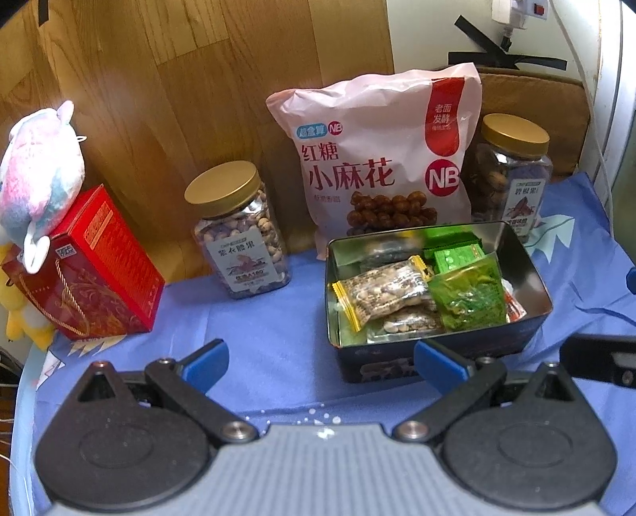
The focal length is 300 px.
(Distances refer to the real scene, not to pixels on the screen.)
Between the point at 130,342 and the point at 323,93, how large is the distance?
0.41 m

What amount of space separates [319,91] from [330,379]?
306 mm

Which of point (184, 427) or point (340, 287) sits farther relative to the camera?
point (340, 287)

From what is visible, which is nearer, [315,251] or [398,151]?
[398,151]

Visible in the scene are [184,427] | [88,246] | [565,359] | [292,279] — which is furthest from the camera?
[292,279]

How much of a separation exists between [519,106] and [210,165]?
0.44 meters

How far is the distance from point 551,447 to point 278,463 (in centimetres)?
5.9

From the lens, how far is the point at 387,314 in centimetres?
27.3

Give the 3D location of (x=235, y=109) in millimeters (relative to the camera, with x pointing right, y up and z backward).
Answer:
(-107, 193, -297)

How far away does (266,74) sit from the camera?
271 millimetres

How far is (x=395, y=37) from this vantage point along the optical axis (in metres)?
0.25

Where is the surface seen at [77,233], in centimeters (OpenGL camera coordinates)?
(-28.0, 4.5, -24.2)

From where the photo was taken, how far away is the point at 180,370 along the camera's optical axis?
93 mm

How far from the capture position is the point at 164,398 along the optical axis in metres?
0.07

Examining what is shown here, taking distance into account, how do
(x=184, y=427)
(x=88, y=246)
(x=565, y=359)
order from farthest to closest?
(x=88, y=246) > (x=565, y=359) > (x=184, y=427)

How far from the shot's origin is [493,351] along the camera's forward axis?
247mm

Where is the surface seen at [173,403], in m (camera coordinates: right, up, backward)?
(-0.042, -0.036, -0.069)

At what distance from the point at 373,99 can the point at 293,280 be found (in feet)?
0.82

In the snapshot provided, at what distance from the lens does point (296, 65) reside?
0.27 meters

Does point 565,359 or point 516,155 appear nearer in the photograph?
point 565,359

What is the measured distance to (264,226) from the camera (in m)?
0.33

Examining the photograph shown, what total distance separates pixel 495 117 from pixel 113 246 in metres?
0.52

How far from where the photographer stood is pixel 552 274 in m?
0.31
